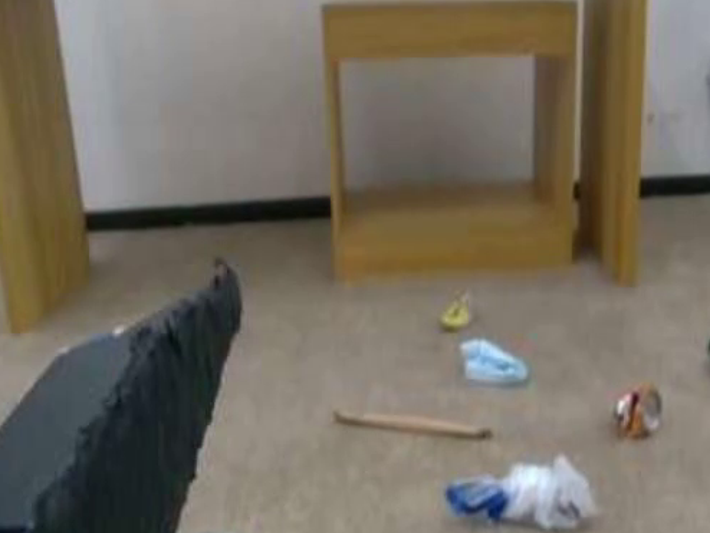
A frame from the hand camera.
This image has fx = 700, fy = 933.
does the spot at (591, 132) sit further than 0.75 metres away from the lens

Yes.

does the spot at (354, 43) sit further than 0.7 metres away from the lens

Yes.

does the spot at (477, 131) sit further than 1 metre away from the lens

Yes.

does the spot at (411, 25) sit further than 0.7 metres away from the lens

Yes.

